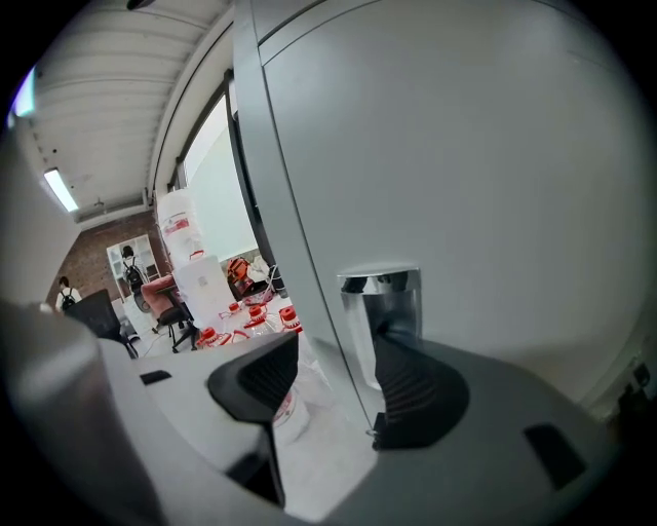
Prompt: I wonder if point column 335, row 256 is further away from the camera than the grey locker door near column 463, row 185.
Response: yes

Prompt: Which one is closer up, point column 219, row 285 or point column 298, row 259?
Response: point column 298, row 259

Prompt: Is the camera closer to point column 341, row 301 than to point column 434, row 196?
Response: no

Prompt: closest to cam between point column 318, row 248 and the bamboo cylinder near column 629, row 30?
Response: bamboo cylinder not visible

